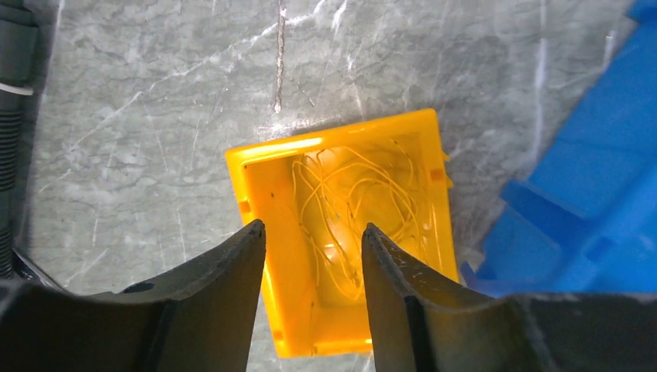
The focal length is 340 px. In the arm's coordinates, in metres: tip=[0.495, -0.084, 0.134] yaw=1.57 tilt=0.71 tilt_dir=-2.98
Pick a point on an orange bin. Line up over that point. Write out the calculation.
Orange bin: at (331, 180)
Spot straight below the gripper: (340, 182)
Error right in the image ≈ -0.007 m
Error up in the image ≈ 0.002 m
Image right, in the arm's axes = (cos(yaw), sin(yaw)) = (cos(1.57), sin(1.57)) = (0.001, 1.000)
Image up, in the arm's axes = (-sin(yaw), cos(yaw)) = (-1.000, 0.001)
Move = error right * image right + error up * image up = -0.007 * (0.001, 1.000) + 0.002 * (-1.000, 0.001) = (-0.002, -0.007) m
New position = tip + move = (0.495, -0.084) + (-0.002, -0.007) = (0.493, -0.091) m
Distance to move = sqrt((-0.002)^2 + (-0.007)^2) = 0.007 m
Lined up before moving (within 0.02 m)? 0.007 < 0.02, so yes
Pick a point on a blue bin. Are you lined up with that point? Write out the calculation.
Blue bin: at (571, 240)
Spot straight below the gripper: (340, 182)
Error right in the image ≈ 0.117 m
Error up in the image ≈ -0.005 m
Image right, in the arm's axes = (cos(yaw), sin(yaw)) = (cos(1.57), sin(1.57)) = (0.001, 1.000)
Image up, in the arm's axes = (-sin(yaw), cos(yaw)) = (-1.000, 0.001)
Move = error right * image right + error up * image up = 0.117 * (0.001, 1.000) + (-0.005) * (-1.000, 0.001) = (0.005, 0.117) m
New position = tip + move = (0.495, -0.084) + (0.005, 0.117) = (0.500, 0.033) m
Distance to move = sqrt(0.005^2 + 0.117^2) = 0.117 m
Lined up (within 0.02 m)? 0.117 >= 0.02, so no
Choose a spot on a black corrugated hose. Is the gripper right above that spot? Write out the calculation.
Black corrugated hose: at (19, 29)
Spot straight below the gripper: (340, 182)
Error right in the image ≈ -0.245 m
Error up in the image ≈ 0.115 m
Image right, in the arm's axes = (cos(yaw), sin(yaw)) = (cos(1.57), sin(1.57)) = (0.001, 1.000)
Image up, in the arm's axes = (-sin(yaw), cos(yaw)) = (-1.000, 0.001)
Move = error right * image right + error up * image up = -0.245 * (0.001, 1.000) + 0.115 * (-1.000, 0.001) = (-0.115, -0.245) m
New position = tip + move = (0.495, -0.084) + (-0.115, -0.245) = (0.380, -0.329) m
Distance to move = sqrt((-0.115)^2 + (-0.245)^2) = 0.271 m
Lined up (within 0.02 m)? 0.271 >= 0.02, so no
